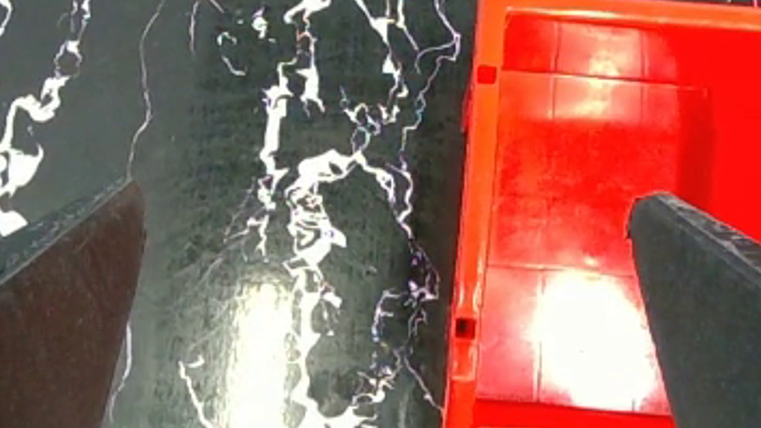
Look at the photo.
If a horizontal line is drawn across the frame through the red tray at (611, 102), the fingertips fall below it.
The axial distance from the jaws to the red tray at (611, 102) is 16.3 cm.
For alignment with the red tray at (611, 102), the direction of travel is right.
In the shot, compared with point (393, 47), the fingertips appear lower.
